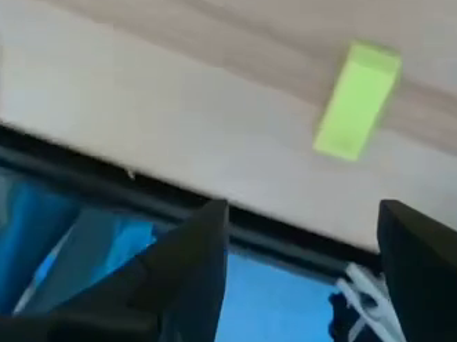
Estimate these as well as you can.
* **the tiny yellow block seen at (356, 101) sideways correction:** Right 3 centimetres
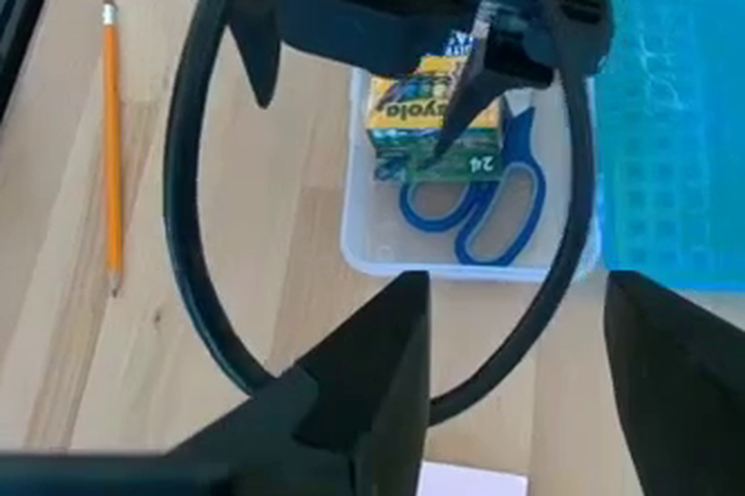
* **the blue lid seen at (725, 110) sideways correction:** Right 16 centimetres
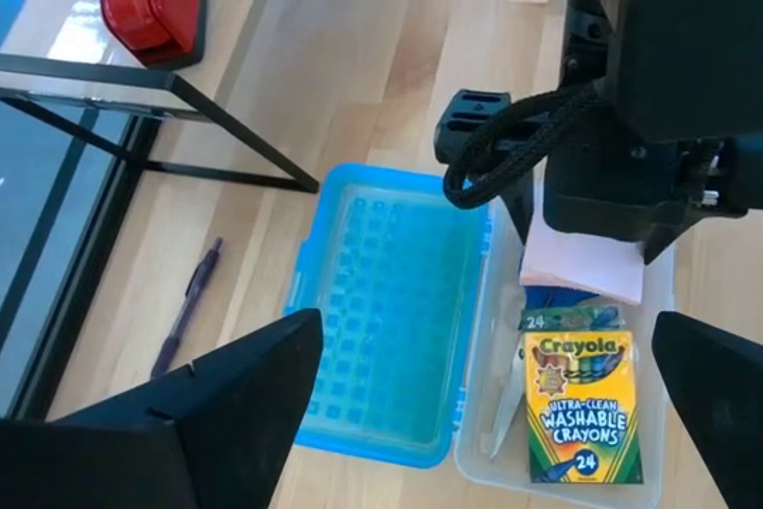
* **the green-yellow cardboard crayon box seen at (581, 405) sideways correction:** Right 8 centimetres
